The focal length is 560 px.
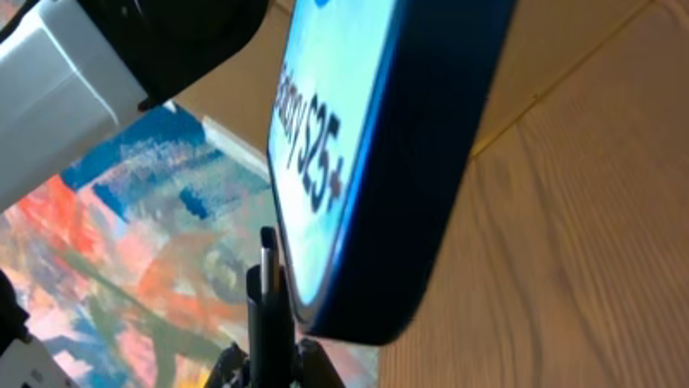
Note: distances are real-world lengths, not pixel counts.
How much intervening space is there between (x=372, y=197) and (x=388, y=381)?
649 millimetres

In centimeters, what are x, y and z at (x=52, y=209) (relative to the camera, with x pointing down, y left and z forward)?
(2.9, 54.7, 97.8)

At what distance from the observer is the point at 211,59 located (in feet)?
0.67

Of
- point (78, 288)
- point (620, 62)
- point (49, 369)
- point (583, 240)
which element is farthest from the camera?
point (78, 288)

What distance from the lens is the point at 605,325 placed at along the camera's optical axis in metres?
0.46

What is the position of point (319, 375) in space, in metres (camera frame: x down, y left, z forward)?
(0.026, 0.004, 0.081)

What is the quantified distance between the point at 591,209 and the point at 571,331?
12.8 cm

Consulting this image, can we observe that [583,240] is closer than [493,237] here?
Yes

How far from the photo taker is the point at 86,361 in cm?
119.8

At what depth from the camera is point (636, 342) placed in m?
0.43

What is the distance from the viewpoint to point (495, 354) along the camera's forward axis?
0.54 m

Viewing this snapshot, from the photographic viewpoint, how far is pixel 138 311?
109.7 cm

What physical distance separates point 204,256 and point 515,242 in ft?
1.90

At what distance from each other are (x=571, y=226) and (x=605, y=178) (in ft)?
0.18

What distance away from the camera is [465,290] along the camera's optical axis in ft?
2.11

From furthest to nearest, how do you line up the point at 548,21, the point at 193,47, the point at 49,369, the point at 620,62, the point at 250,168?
the point at 250,168 > the point at 548,21 > the point at 620,62 > the point at 49,369 > the point at 193,47

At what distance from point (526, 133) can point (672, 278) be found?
1.096 ft

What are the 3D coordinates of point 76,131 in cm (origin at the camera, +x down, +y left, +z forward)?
(-2.5, 10.8, 21.2)

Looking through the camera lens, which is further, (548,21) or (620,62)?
(548,21)

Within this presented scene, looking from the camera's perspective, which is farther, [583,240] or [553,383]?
[583,240]

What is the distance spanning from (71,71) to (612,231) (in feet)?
1.51

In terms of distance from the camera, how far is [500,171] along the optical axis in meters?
0.74

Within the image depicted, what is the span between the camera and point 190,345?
3.721ft
